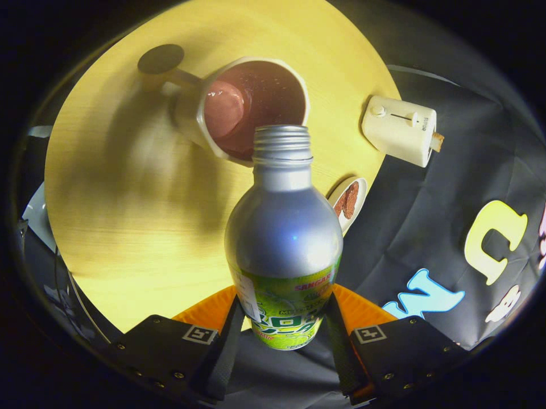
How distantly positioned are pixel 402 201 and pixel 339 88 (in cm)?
50.4

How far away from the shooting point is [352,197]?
0.472 m

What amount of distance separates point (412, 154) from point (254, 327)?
0.469m

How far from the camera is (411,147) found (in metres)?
0.296

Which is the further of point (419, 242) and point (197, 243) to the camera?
point (419, 242)

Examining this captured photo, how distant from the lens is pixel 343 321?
0.257 feet

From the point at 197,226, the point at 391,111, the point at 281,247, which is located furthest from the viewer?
the point at 391,111

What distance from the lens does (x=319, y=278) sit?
83 mm

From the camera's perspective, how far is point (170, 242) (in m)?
0.234

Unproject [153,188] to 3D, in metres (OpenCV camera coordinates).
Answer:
(-0.146, -0.023, 0.193)

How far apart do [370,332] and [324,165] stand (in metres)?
0.352

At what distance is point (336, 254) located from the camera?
3.45 inches

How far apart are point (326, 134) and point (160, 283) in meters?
0.430

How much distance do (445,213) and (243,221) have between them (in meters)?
0.709

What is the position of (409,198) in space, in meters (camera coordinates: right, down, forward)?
(0.489, -0.031, 0.540)

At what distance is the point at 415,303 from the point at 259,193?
768 millimetres

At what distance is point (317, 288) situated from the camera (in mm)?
86

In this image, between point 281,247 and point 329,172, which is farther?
point 329,172

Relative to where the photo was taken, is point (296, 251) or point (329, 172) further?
point (329, 172)

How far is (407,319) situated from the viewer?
0.060 m

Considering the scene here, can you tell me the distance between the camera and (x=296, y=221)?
78mm

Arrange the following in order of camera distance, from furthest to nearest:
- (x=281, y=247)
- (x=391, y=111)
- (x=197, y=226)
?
(x=391, y=111) → (x=197, y=226) → (x=281, y=247)

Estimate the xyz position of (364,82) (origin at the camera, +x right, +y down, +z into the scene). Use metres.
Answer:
(0.210, -0.345, 0.311)
